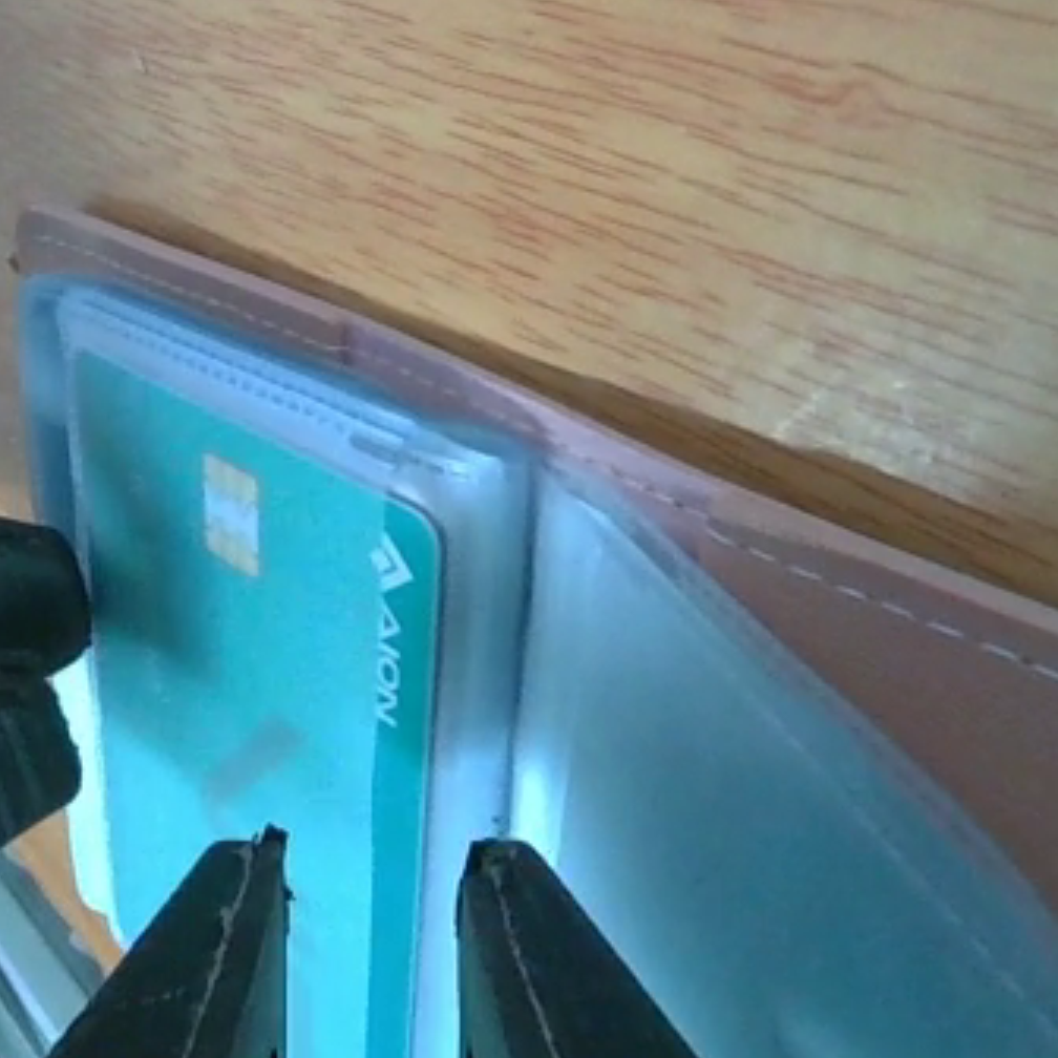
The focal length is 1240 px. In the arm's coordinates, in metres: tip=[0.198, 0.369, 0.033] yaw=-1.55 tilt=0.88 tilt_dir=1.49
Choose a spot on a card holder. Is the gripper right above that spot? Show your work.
Card holder: pixel (971, 681)
Going straight down, the gripper lands at: (544, 806)
Offset right in the image ≈ 0.032 m
Offset up in the image ≈ 0.025 m
Image right, in the arm's axes = (cos(yaw), sin(yaw)) = (cos(-1.55), sin(-1.55)) = (0.021, -1.000)
Image up, in the arm's axes = (-sin(yaw), cos(yaw)) = (1.000, 0.021)
Move = offset right × image right + offset up × image up = 0.032 × (0.021, -1.000) + 0.025 × (1.000, 0.021) = (0.026, -0.031) m
Target = tip + move = (0.198, 0.369) + (0.026, -0.031) = (0.224, 0.338) m
Distance to move = √(0.026² + (-0.031)²) = 0.040 m
Lined up (within 0.02 m)? 0.040 ≥ 0.02, so no
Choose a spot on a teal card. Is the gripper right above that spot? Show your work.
Teal card: pixel (262, 584)
Going straight down, the gripper lands at: (544, 806)
Offset right in the image ≈ -0.029 m
Offset up in the image ≈ 0.013 m
Image right, in the arm's axes = (cos(yaw), sin(yaw)) = (cos(-1.55), sin(-1.55)) = (0.021, -1.000)
Image up, in the arm's axes = (-sin(yaw), cos(yaw)) = (1.000, 0.021)
Move = offset right × image right + offset up × image up = -0.029 × (0.021, -1.000) + 0.013 × (1.000, 0.021) = (0.012, 0.029) m
Target = tip + move = (0.198, 0.369) + (0.012, 0.029) = (0.210, 0.398) m
Distance to move = √(0.012² + 0.029²) = 0.031 m
Lined up (within 0.02 m)? 0.031 ≥ 0.02, so no
